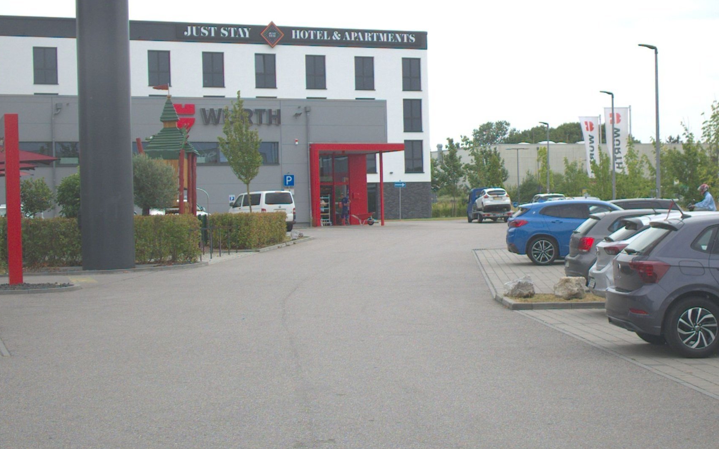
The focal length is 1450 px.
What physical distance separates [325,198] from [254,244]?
105ft

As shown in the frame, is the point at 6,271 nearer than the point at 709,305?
No

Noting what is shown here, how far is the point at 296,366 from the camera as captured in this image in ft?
47.6

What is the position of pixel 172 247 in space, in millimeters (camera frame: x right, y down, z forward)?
(-4538, 558, 35133)

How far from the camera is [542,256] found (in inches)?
1348

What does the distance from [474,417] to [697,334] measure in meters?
4.51

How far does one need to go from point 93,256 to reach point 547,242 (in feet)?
35.6

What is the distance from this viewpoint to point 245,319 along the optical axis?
20357 millimetres

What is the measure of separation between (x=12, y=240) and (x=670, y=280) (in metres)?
21.8

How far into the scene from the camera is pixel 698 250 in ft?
48.0

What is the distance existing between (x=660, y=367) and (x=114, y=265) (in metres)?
21.1

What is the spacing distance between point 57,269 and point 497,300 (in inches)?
485

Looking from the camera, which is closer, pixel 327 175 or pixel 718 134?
pixel 718 134

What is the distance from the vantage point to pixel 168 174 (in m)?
42.1

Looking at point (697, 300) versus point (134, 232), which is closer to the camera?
point (697, 300)

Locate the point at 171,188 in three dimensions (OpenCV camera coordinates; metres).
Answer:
(-5.46, -1.03, 41.97)

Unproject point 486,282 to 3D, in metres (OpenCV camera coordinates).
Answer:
(2.46, 1.13, 28.09)

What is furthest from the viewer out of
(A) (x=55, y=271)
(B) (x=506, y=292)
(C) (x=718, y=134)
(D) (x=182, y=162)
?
(C) (x=718, y=134)

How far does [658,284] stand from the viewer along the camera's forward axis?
1462 centimetres

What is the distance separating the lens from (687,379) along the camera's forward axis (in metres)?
13.1

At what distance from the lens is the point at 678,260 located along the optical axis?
48.0 ft

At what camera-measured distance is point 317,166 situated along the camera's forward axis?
76.1 meters

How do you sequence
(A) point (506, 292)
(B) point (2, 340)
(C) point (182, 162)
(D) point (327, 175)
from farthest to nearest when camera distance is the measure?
(D) point (327, 175), (C) point (182, 162), (A) point (506, 292), (B) point (2, 340)
